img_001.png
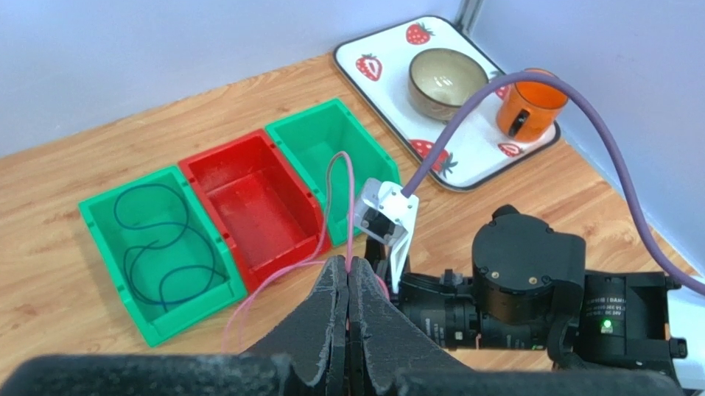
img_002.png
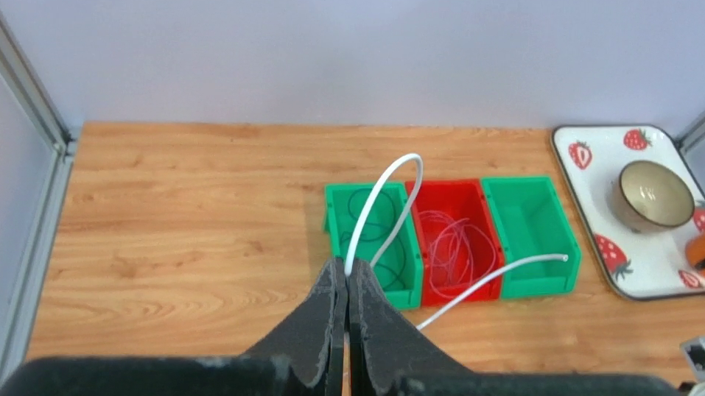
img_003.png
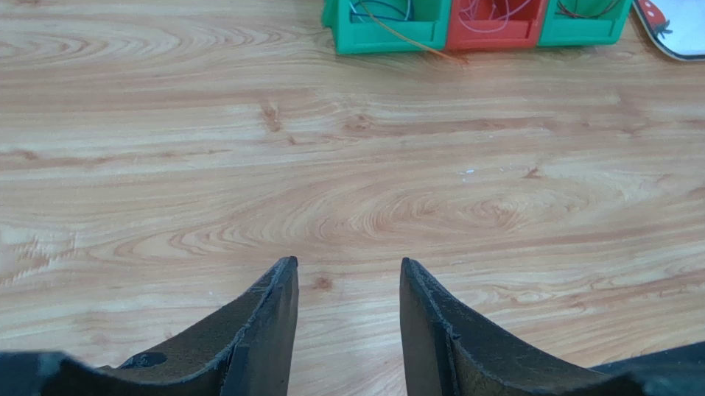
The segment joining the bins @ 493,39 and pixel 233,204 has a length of 13.4 inches.
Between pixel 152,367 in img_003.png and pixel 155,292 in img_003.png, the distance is 13.6 inches.
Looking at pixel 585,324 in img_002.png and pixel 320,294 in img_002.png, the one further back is pixel 585,324 in img_002.png.
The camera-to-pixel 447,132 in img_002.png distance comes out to 35.1 inches.
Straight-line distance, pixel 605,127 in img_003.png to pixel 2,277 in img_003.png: 24.7 inches.
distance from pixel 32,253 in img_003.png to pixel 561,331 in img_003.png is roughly 18.5 inches
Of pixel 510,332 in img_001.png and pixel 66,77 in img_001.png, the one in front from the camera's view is pixel 510,332 in img_001.png.
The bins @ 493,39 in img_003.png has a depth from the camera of 21.1 inches.
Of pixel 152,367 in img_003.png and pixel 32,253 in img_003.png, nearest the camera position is pixel 152,367 in img_003.png.
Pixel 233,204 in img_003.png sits 16.8 inches from the camera.
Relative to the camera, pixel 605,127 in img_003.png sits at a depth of 22.5 inches.
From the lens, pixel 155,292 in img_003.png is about 15.1 inches away.
